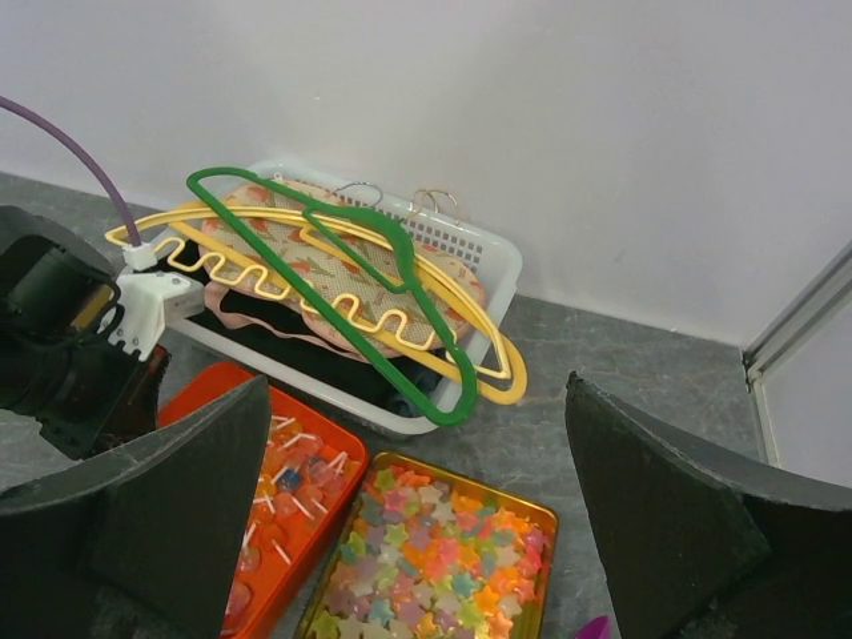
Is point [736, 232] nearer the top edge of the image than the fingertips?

yes

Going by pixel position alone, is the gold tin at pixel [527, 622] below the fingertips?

yes

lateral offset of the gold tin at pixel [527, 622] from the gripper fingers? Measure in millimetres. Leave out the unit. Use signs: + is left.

-86

